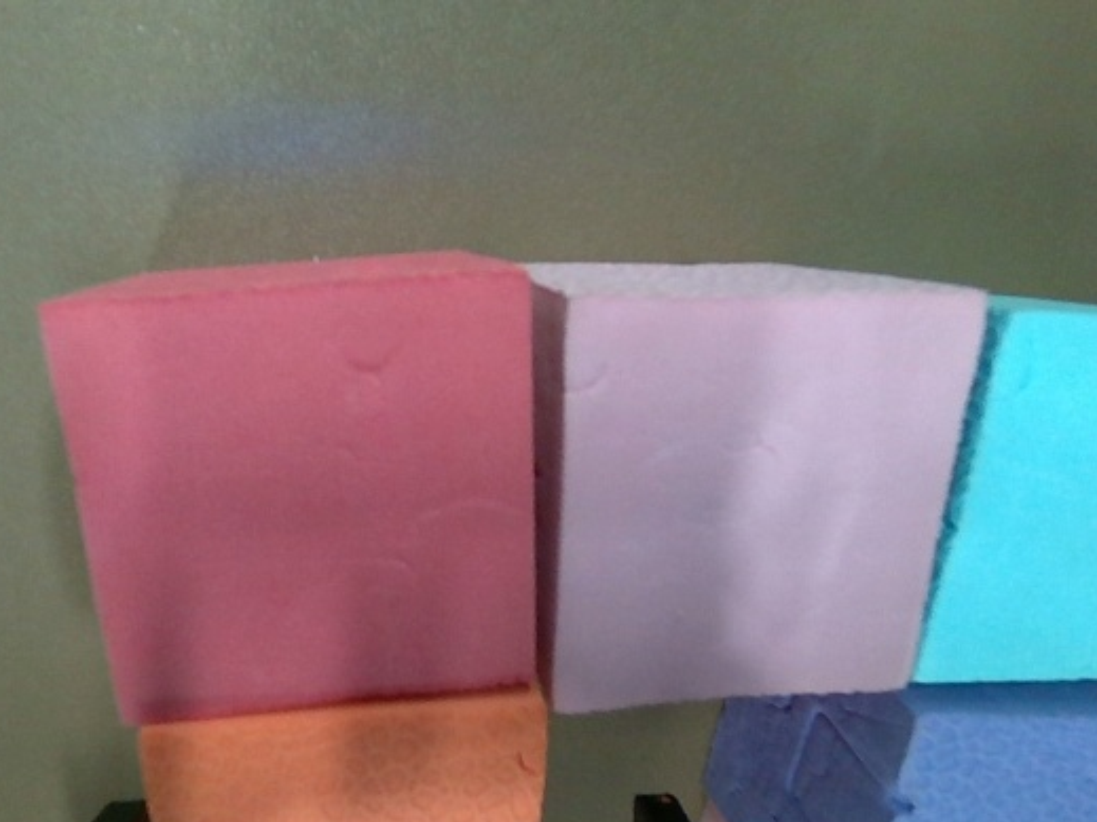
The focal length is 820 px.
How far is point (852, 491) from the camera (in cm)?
11.6
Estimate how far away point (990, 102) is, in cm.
16.1
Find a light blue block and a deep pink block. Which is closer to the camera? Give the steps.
Light blue block: at (1026, 596), depth ≈ 12.6 cm
Deep pink block: at (299, 438), depth ≈ 10.4 cm
Depths: 10.4 < 12.6
Closer to the camera: deep pink block
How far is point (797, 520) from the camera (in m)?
0.117
